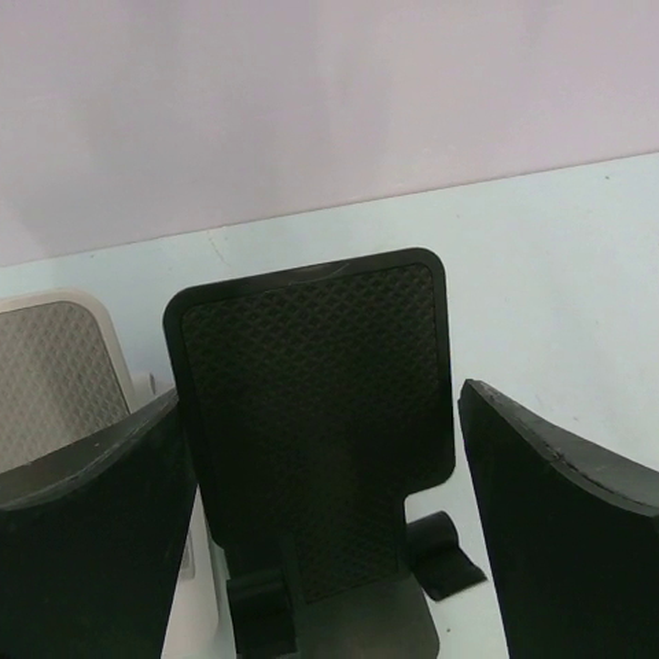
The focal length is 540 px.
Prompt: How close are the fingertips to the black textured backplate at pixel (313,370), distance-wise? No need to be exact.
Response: 2 centimeters in a straight line.

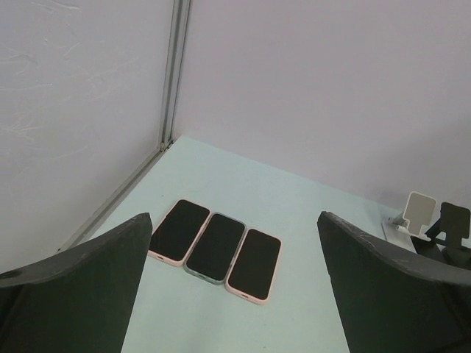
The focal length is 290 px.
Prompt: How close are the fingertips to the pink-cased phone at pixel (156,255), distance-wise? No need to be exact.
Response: 37 centimeters in a straight line.

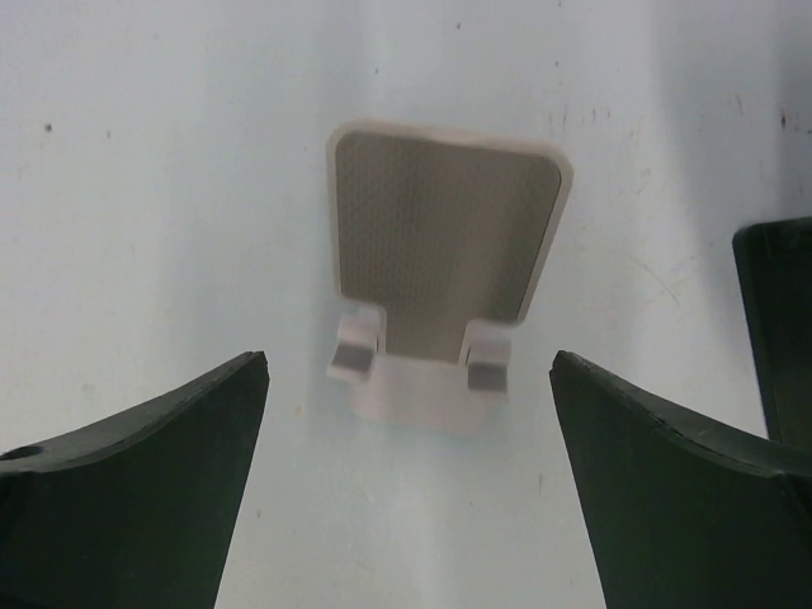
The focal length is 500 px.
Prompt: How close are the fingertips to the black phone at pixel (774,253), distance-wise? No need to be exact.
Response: 19 centimeters in a straight line.

